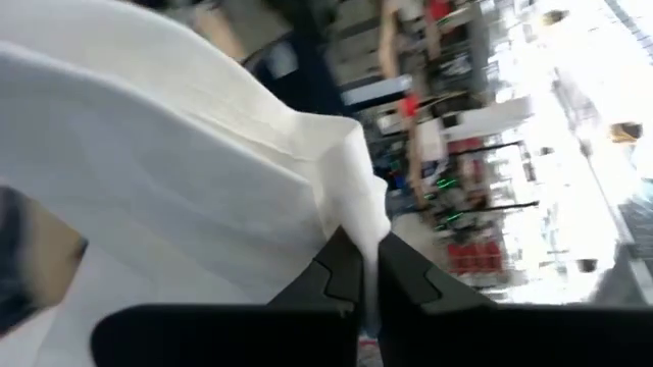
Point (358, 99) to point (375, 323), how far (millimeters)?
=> 2385 mm
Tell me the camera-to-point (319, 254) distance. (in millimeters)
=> 79 mm
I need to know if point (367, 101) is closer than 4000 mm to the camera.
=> yes
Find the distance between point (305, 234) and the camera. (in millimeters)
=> 120 mm
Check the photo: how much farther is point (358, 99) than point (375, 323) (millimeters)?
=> 2285 mm
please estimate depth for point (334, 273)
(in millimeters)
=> 69 mm
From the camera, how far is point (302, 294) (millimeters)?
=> 61 mm
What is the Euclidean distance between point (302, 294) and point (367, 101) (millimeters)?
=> 2399 mm
